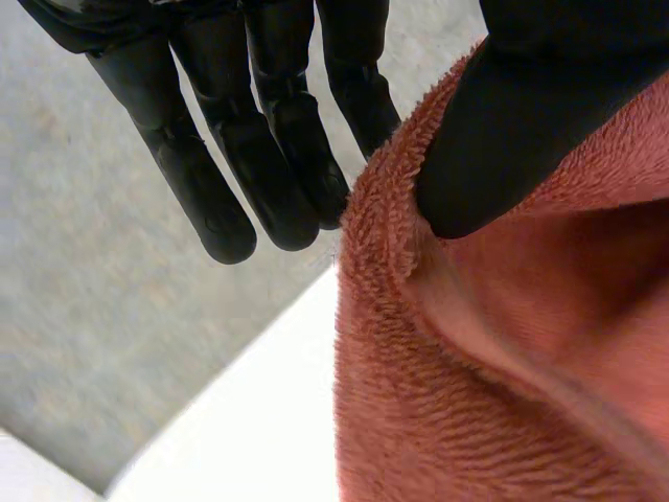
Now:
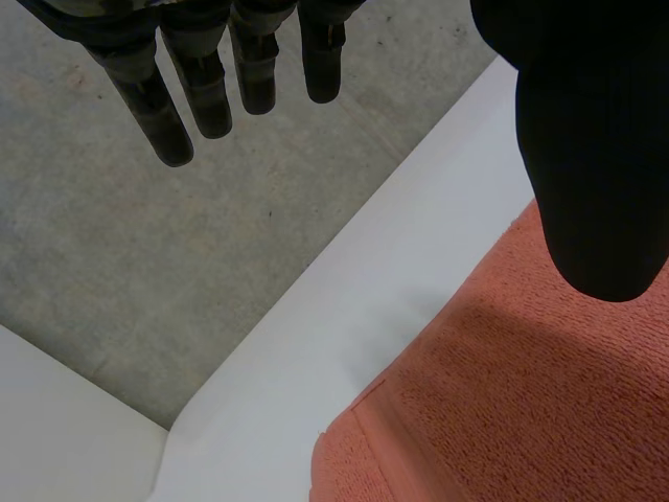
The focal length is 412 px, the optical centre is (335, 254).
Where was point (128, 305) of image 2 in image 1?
[73, 358]
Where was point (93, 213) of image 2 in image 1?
[47, 259]
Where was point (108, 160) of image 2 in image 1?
[70, 206]
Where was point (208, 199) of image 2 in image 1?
[173, 252]
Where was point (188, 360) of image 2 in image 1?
[133, 418]
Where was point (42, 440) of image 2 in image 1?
out of view
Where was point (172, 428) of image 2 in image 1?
[107, 495]
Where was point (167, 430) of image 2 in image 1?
[100, 494]
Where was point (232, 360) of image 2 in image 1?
[181, 422]
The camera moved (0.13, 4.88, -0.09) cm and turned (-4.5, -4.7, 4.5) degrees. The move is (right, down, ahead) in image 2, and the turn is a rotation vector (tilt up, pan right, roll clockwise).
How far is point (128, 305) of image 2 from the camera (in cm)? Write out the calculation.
In image 1: (73, 358)
Lens distortion: small
Without the rotation = (73, 358) rotated by (4.5, 4.7, -4.5) degrees = (129, 338)
Disparity in y = 338 - 305 = 33 px
Pixels from centre = 338 - 254 = 84 px
Depth = (focal length * move down - pixels from centre * move ahead) / disparity = (412 * 4.88 - 84 * (-0.09)) / 33 = (2010.56 - (-7.56)) / 33 = 2018.12 / 33 = 61.2 cm
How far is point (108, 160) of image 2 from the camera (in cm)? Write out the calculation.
In image 1: (70, 206)
Lens distortion: small
Without the rotation = (70, 206) rotated by (4.5, 4.7, -4.5) degrees = (109, 195)
Disparity in y = 195 - 160 = 35 px
Pixels from centre = 195 - 254 = -59 px
Depth = (focal length * move down - pixels from centre * move ahead) / disparity = (412 * 4.88 - (-59) * (-0.09)) / 35 = (2010.56 - 5.31) / 35 = 2005.25 / 35 = 57.3 cm
